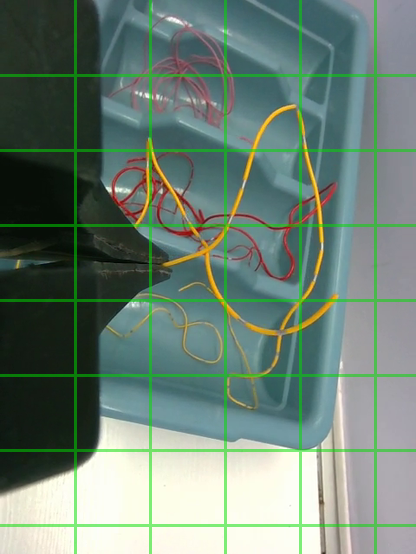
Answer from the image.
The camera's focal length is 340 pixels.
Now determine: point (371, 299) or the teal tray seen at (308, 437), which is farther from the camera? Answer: point (371, 299)
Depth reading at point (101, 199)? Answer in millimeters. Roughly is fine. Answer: 78
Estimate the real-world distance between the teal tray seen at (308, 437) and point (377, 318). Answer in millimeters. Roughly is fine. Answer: 172
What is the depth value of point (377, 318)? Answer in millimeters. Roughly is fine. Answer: 375
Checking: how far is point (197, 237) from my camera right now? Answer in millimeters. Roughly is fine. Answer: 368
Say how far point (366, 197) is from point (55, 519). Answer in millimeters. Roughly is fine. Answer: 454
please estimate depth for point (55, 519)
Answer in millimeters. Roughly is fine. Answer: 276
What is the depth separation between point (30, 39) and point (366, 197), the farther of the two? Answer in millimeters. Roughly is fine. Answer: 381
